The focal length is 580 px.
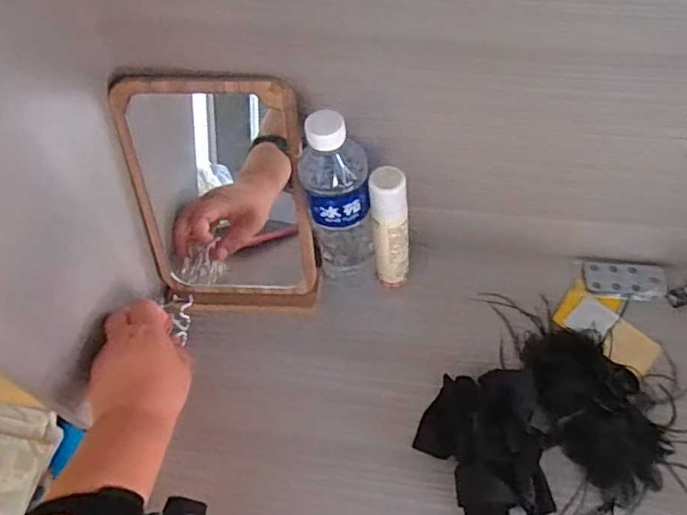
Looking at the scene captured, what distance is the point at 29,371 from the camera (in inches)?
17.64

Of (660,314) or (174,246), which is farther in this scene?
(174,246)

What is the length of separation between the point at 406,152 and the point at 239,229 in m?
0.230

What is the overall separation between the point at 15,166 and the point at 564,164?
47.4 centimetres

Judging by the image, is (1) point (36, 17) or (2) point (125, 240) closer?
(1) point (36, 17)

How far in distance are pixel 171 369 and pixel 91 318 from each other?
0.083 metres

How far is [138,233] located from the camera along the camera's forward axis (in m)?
0.567

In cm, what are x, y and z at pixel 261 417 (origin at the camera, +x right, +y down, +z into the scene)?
(-7.5, 14.9, 56.7)

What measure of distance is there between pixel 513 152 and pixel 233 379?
35.8 cm

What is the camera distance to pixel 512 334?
58.0cm

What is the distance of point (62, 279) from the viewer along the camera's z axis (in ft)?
1.519

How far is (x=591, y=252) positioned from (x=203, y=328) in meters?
0.414

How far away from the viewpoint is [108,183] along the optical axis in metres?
0.502

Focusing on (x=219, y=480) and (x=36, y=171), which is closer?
(x=36, y=171)

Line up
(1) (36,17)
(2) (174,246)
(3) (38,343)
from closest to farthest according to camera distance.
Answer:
1. (1) (36,17)
2. (3) (38,343)
3. (2) (174,246)

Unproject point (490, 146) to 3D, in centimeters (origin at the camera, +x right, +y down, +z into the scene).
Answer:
(15.2, -11.4, 57.9)

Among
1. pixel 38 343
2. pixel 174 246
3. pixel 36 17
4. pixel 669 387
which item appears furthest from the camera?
pixel 174 246

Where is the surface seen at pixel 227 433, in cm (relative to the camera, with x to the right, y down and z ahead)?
(-10.3, 16.0, 55.8)

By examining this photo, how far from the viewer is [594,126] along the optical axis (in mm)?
543

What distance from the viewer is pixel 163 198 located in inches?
25.50

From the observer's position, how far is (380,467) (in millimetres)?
536

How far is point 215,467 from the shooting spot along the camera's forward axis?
1.783 ft

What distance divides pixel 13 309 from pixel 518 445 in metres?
0.397
